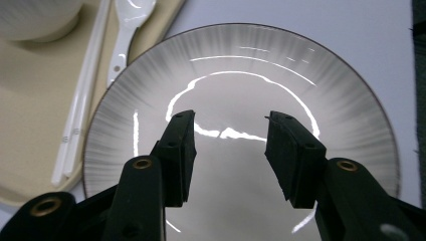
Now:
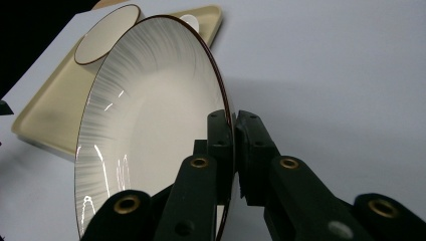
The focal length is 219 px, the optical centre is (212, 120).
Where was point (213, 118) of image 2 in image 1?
on the gripper
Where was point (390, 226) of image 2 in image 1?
on the gripper
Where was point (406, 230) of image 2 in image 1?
on the gripper
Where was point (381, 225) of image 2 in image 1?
on the gripper
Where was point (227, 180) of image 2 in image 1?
on the gripper
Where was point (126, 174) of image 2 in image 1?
hidden
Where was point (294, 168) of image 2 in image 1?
on the gripper
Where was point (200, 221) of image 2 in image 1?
on the gripper
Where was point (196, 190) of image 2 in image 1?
on the gripper
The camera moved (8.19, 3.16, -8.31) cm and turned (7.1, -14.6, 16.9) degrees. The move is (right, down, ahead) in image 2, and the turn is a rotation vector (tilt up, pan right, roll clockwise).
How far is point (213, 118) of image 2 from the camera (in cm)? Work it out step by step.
Match in image 1: it moves with the camera, so can't triangulate
Depth by eye: about 9.8 cm
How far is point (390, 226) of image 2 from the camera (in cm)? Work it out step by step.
Match in image 1: it moves with the camera, so can't triangulate
Depth by eye: about 5.0 cm
